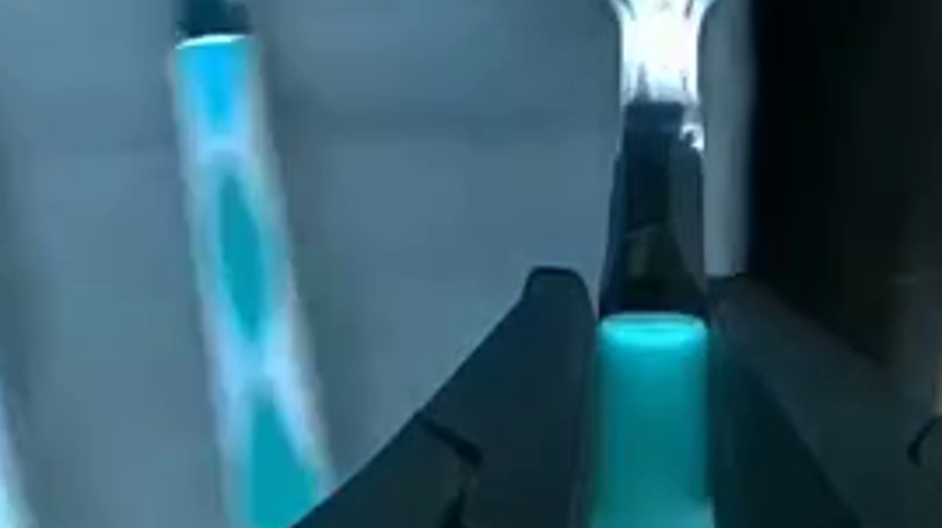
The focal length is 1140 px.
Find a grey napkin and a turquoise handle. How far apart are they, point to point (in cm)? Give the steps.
Grey napkin: pixel (439, 36), depth: about 12.1 cm
Turquoise handle: pixel (243, 264), depth: about 12.6 cm
Gap across the image: about 3.3 cm
Depth gap = 12.6 - 12.1 = 0.5 cm
Distance = sqrt(gap across the image^2 + depth gap^2) = sqrt(3.3^2 + 0.5^2) = 3.3 cm
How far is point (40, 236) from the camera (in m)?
0.128
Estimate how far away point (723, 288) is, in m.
0.101
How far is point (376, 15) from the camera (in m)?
0.120
